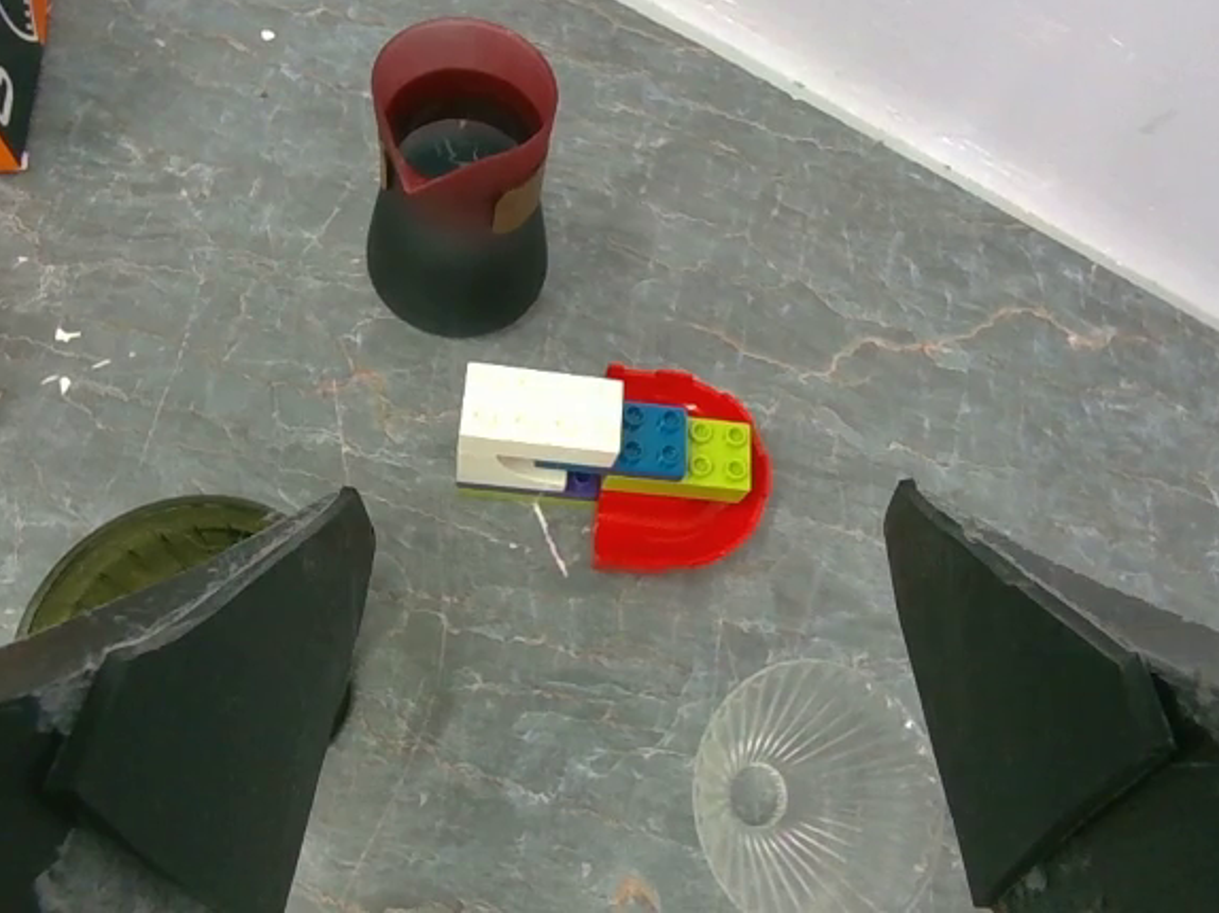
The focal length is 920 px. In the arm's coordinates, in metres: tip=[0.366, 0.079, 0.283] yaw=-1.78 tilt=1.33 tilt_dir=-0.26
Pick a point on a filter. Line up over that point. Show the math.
Filter: pixel (818, 805)
Going straight down, the gripper lands at: (502, 712)
Error right in the image ≈ 0.140 m
Error up in the image ≈ -0.036 m
Image right, in the arm's axes = (cos(yaw), sin(yaw)) = (cos(-1.78), sin(-1.78)) = (-0.208, -0.978)
Image up, in the arm's axes = (-sin(yaw), cos(yaw)) = (0.978, -0.208)
Move = error right × image right + error up × image up = 0.140 × (-0.208, -0.978) + (-0.036) × (0.978, -0.208) = (-0.064, -0.129) m
Target = tip + move = (0.366, 0.079) + (-0.064, -0.129) = (0.302, -0.050) m
Length of the move = √((-0.064)² + (-0.129)²) = 0.144 m
Lined up already (within 0.02 m)? 0.144 ≥ 0.02, so no
